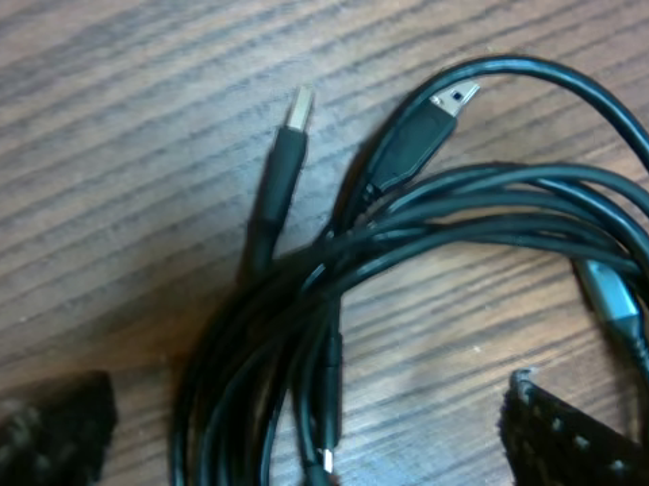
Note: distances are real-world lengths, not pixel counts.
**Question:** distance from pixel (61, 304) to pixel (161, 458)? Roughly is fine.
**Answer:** 5cm

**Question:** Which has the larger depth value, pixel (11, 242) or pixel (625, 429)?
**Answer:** pixel (625, 429)

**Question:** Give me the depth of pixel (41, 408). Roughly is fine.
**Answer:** 7cm

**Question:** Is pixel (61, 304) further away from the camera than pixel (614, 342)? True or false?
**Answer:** false

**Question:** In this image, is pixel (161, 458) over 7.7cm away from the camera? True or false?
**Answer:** true

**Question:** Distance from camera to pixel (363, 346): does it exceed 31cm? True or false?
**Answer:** false

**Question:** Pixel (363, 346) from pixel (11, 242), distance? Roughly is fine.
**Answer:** 10cm

